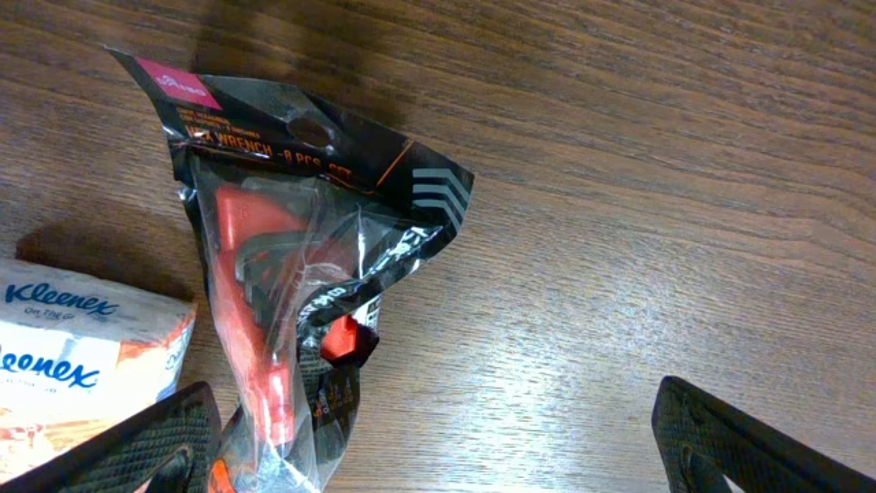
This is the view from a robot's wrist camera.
[request] Is the packet @ column 96, row 334 sitting left or right of the fingertips?
[reply] Left.
[request] How much more forward travel do the fingers need to be level with the packet @ column 96, row 334?
[reply] Approximately 2.1cm.
